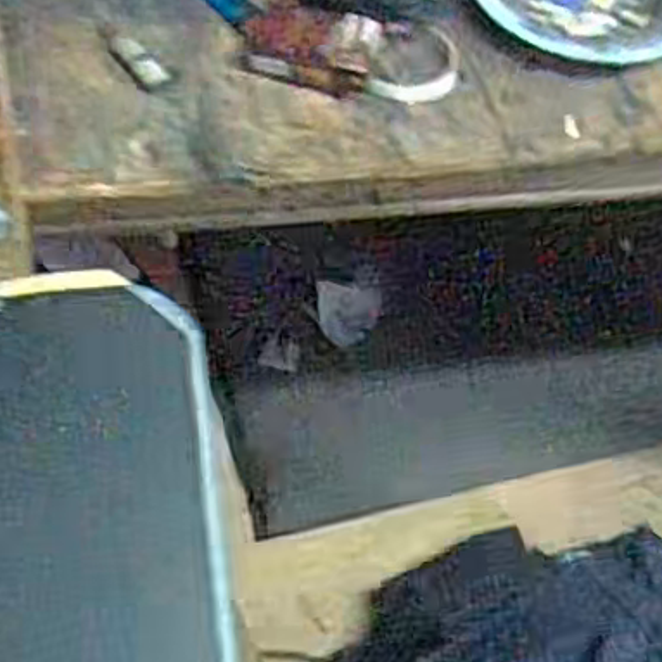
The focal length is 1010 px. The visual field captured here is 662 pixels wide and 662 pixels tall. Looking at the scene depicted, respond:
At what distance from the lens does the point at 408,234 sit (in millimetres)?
1231

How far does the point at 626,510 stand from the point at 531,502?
0.200m

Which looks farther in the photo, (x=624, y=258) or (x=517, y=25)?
(x=624, y=258)

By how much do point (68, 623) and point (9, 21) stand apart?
451 millimetres

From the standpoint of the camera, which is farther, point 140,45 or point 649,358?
point 649,358

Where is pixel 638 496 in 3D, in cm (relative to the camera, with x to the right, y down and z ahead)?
(47.1, 25.4, 155.0)

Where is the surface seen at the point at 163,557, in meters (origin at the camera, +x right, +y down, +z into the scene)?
(-0.088, 0.119, 0.529)

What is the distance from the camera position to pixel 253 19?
780 mm

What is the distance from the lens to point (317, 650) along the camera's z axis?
132.9 centimetres

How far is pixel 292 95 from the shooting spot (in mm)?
737

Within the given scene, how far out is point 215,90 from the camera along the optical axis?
736 mm

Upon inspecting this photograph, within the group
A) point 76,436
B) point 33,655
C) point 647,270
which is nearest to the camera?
point 33,655

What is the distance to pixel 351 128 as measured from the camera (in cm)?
73.4

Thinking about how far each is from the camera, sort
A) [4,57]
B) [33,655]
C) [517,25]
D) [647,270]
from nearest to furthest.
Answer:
[33,655] → [4,57] → [517,25] → [647,270]

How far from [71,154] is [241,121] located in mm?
124

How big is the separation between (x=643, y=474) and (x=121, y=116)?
1.111 m

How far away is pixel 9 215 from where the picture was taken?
615 mm

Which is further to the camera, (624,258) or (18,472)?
(624,258)

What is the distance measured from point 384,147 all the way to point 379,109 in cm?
4.0

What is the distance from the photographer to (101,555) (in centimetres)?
52.8

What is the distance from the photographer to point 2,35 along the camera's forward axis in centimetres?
72.4

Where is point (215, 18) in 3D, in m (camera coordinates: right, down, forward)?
(-0.090, -0.244, 0.785)

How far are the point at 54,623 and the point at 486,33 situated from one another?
55.0cm
